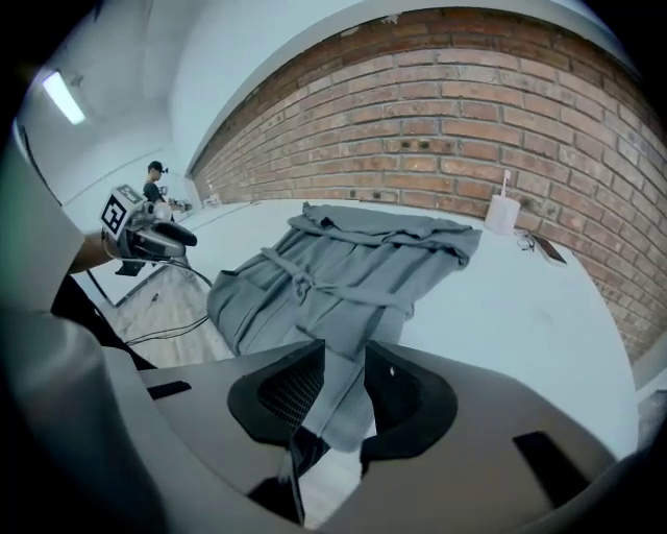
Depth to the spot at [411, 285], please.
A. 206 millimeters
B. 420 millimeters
A.

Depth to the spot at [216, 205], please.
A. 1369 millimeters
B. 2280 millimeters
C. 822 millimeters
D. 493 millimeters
A.

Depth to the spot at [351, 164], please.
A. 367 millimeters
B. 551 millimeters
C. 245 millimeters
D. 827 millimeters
B.

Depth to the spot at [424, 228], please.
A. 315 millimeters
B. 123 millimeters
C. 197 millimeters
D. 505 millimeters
A.

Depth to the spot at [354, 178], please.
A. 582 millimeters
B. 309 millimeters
A.

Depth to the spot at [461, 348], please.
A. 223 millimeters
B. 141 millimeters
B.

